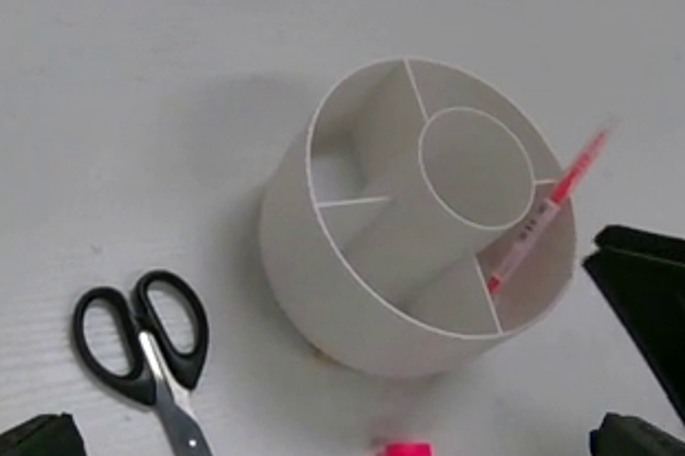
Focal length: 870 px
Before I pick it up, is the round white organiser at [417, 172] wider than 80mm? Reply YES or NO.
YES
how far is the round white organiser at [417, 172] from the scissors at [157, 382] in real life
157mm
